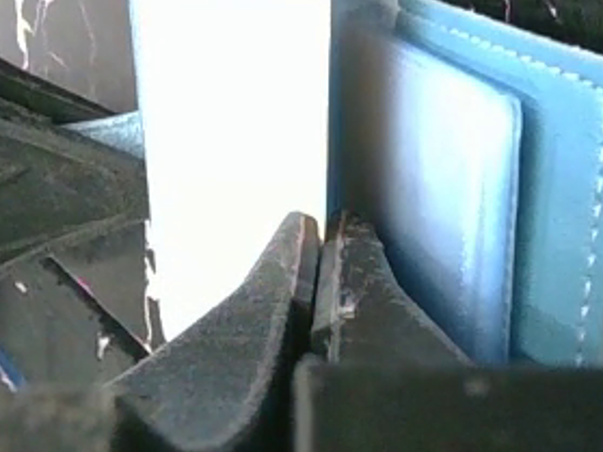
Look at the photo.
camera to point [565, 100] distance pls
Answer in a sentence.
The depth is 11.0 centimetres.
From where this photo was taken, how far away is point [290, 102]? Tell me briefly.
Approximately 15.4 centimetres.
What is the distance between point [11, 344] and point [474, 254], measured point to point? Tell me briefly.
31.6 centimetres
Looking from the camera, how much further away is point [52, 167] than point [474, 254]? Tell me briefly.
Approximately 9.5 centimetres.
